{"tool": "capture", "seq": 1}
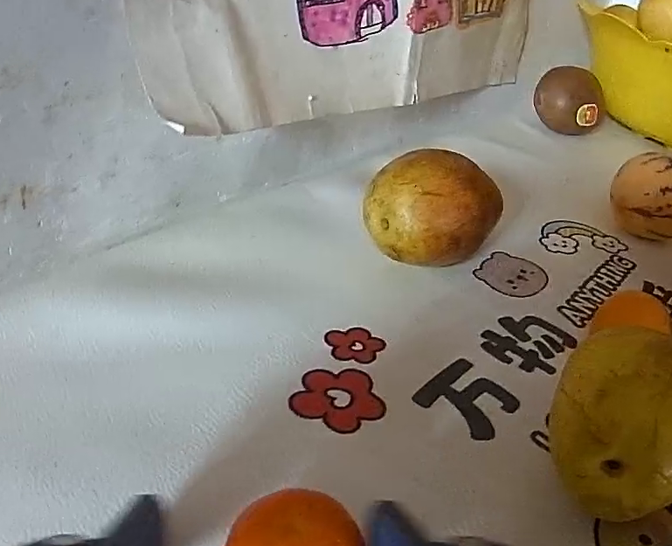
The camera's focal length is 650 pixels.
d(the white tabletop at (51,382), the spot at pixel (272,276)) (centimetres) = 10.4
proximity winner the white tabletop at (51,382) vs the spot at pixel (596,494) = spot at pixel (596,494)
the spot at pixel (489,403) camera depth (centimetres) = 22.0
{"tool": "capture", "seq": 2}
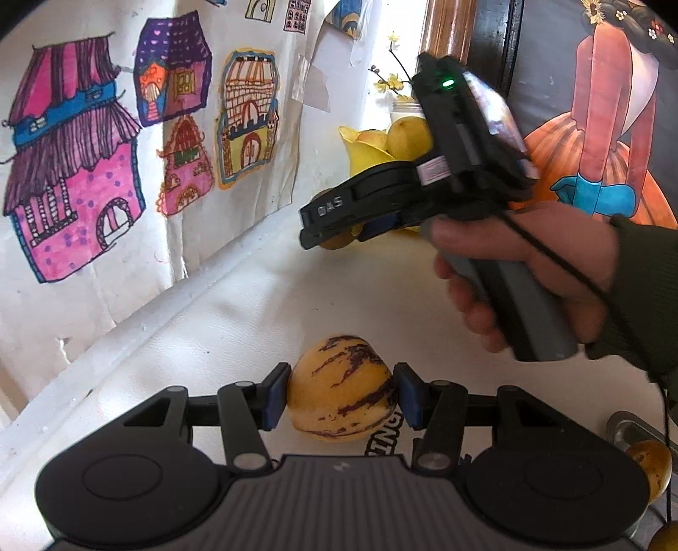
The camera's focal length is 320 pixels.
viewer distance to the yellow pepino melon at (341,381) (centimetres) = 12.4
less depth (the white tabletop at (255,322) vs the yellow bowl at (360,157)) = white tabletop
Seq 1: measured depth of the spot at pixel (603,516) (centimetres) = 16.4
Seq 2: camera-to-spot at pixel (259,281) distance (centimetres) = 25.5
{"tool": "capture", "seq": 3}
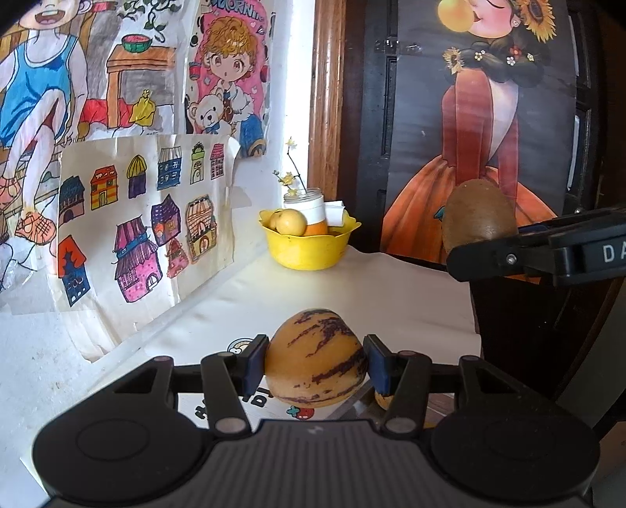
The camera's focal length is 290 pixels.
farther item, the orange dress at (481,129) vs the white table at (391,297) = orange dress
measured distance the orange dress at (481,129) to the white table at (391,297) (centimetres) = 58.8
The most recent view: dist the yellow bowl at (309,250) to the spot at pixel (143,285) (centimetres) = 31.5
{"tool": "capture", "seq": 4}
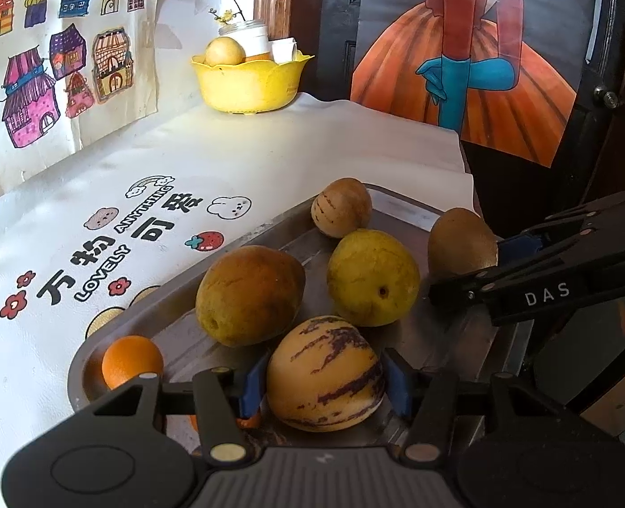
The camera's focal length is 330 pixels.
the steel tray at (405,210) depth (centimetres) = 29.6
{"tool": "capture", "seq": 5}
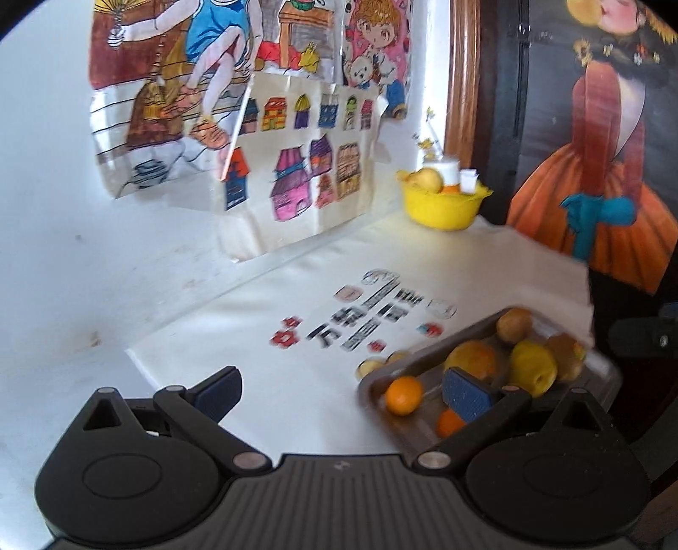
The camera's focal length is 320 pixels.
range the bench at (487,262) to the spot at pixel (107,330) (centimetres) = 61.9
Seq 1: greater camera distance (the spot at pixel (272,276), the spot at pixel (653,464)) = spot at pixel (272,276)
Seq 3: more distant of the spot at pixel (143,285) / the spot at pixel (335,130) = spot at pixel (335,130)
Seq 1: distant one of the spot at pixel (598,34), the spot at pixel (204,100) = spot at pixel (598,34)
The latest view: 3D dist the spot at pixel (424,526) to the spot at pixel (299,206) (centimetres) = 48.2
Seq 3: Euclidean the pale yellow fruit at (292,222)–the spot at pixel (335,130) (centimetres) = 26.9
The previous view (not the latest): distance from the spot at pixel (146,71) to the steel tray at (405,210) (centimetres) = 44.1
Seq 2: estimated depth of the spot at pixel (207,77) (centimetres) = 14.6
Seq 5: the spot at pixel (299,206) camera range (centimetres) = 48.2
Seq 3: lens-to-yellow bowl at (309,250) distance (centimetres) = 56.4
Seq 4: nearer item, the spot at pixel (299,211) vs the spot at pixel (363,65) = spot at pixel (299,211)
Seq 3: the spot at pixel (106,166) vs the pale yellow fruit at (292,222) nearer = spot at pixel (106,166)
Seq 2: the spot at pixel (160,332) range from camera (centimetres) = 18.9
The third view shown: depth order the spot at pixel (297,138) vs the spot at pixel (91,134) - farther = spot at pixel (297,138)
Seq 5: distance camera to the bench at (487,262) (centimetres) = 55.0
